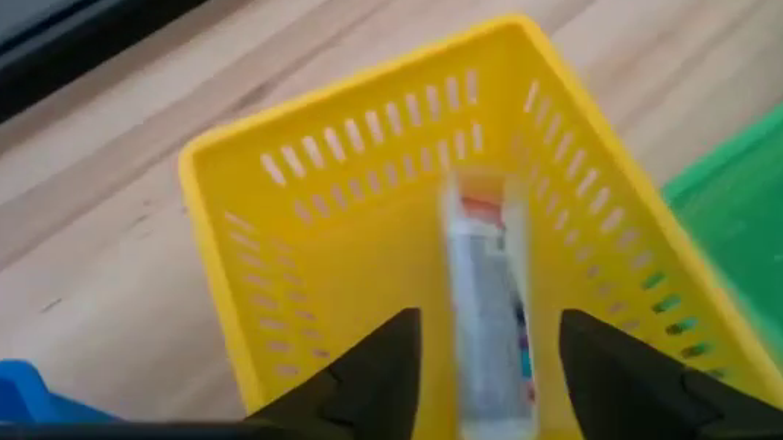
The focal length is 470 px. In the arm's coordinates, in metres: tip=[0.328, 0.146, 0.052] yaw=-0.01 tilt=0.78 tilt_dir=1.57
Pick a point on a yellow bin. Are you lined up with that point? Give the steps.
Yellow bin: pixel (311, 180)
Spot straight below the gripper: (486, 367)
Offset right in the picture ≈ -0.058 m
Offset up in the picture ≈ 0.059 m
Picture right, in the arm's axes = (cos(yaw), sin(yaw)) = (cos(-0.01), sin(-0.01)) = (1.000, -0.010)
Picture up, in the arm's axes = (-sin(yaw), cos(yaw)) = (0.010, 1.000)
Move = offset right × picture right + offset up × picture up = -0.058 × (1.000, -0.010) + 0.059 × (0.010, 1.000) = (-0.057, 0.060) m
New position = tip + move = (0.328, 0.146) + (-0.057, 0.060) = (0.271, 0.206) m
Distance to move = √((-0.057)² + 0.060²) = 0.083 m
Lined up (within 0.02 m)? 0.083 ≥ 0.02, so no
